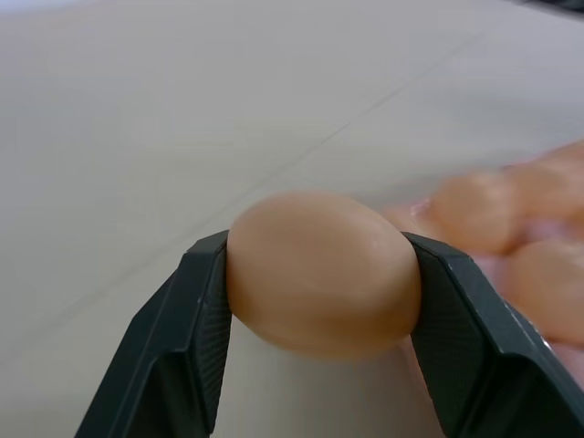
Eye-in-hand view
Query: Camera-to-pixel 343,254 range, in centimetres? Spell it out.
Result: Eight centimetres
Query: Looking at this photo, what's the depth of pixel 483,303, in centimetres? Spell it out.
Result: Six centimetres
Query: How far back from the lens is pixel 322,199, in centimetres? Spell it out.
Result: Nine centimetres
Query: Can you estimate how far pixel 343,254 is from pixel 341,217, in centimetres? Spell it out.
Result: One centimetre
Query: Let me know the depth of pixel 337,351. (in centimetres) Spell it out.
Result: Eight centimetres
